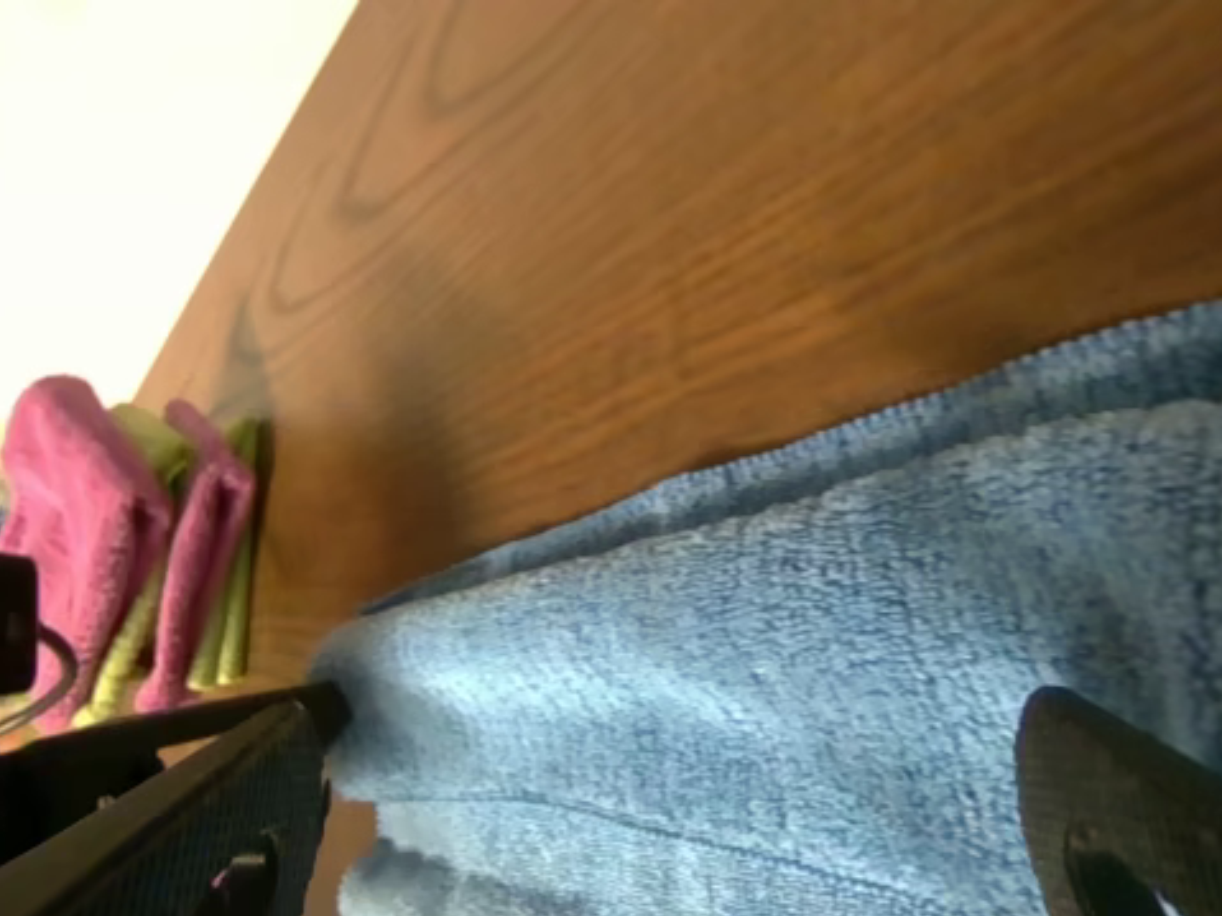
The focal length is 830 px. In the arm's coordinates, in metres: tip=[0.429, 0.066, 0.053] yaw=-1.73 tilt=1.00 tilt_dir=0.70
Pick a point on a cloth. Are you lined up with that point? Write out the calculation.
Cloth: pixel (88, 519)
Spot straight below the gripper: (888, 719)
Error right in the picture ≈ -0.437 m
Error up in the picture ≈ 0.053 m
Picture right, in the arm's axes = (cos(yaw), sin(yaw)) = (cos(-1.73), sin(-1.73)) = (-0.159, -0.987)
Picture up, in the arm's axes = (-sin(yaw), cos(yaw)) = (0.987, -0.159)
Move = error right * picture right + error up * picture up = -0.437 * (-0.159, -0.987) + 0.053 * (0.987, -0.159) = (0.122, 0.423) m
New position = tip + move = (0.429, 0.066) + (0.122, 0.423) = (0.551, 0.489) m
Length of the move = sqrt(0.122^2 + 0.423^2) = 0.440 m
Lined up (within 0.02 m)? 0.440 >= 0.02, so no
